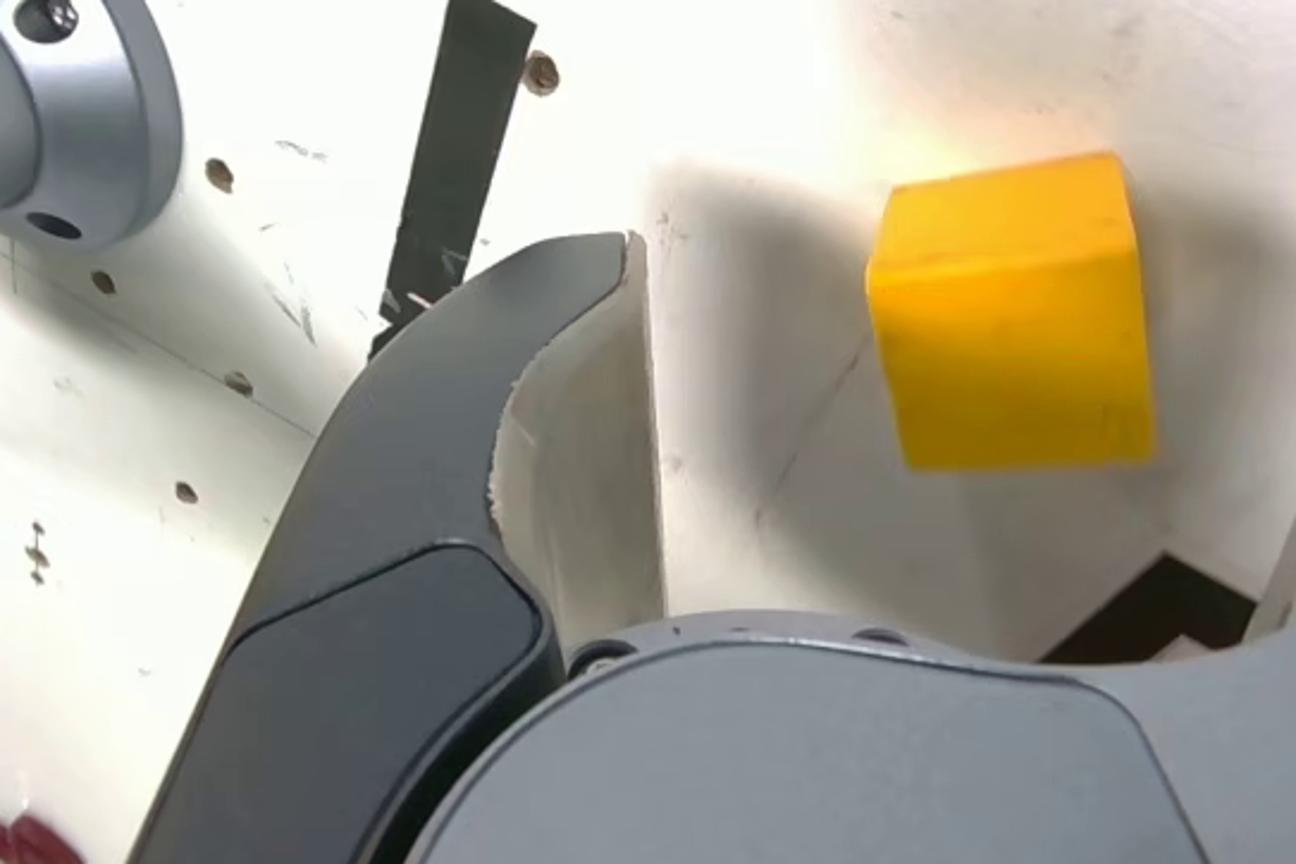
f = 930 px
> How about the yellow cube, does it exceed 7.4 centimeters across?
no
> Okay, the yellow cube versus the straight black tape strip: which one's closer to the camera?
the yellow cube
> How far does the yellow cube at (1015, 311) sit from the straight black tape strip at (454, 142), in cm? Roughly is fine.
around 13 centimeters
